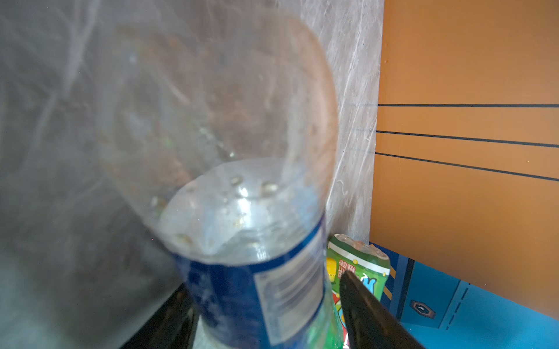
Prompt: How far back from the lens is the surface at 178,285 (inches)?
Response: 4 inches or so.

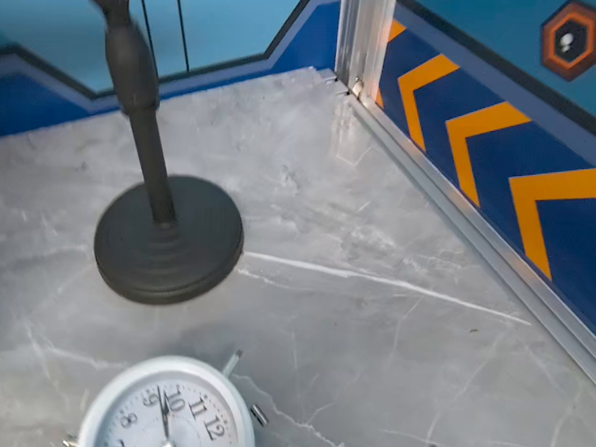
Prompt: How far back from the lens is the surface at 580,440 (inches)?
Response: 10 inches or so.

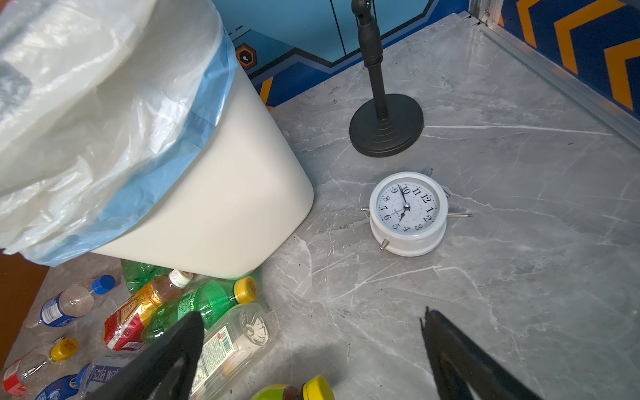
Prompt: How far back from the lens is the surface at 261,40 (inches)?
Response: 17 inches or so.

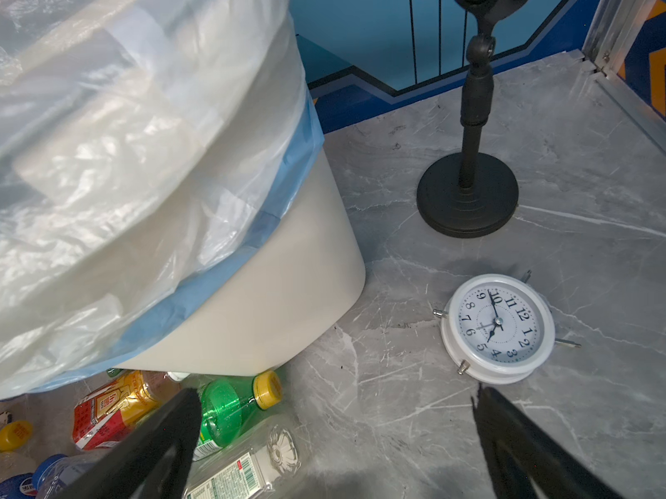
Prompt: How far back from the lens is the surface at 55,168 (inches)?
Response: 3 inches or so.

